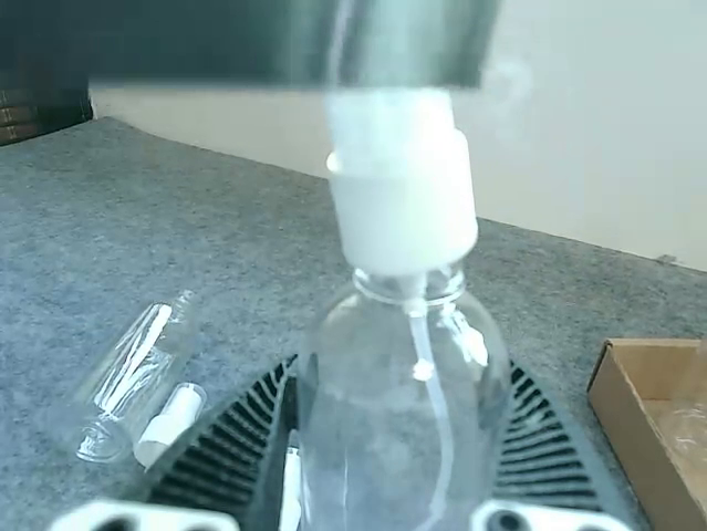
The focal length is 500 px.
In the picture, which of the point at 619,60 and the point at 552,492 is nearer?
the point at 552,492

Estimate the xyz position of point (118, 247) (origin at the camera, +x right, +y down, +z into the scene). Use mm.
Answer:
(-192, -15, 416)

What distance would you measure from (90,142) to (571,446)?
0.675m

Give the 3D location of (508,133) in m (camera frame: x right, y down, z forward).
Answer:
(0.134, -0.114, 0.429)

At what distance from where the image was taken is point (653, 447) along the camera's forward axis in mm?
219

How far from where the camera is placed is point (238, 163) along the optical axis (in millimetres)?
578

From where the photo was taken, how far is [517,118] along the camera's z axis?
1.378 feet

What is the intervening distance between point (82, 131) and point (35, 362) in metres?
0.459

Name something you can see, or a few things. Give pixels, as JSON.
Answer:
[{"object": "clear bottle", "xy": [404, 397]}]

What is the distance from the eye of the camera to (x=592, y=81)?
0.379 meters

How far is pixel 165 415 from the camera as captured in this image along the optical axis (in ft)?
0.817

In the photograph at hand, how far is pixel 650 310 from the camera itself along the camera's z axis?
0.356 metres

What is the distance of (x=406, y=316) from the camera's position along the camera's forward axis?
8.6cm

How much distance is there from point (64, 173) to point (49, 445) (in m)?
0.381

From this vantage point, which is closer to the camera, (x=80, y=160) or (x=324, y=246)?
(x=324, y=246)

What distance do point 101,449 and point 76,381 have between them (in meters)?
0.057

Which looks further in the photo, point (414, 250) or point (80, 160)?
point (80, 160)

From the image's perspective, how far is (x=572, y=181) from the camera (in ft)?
1.380
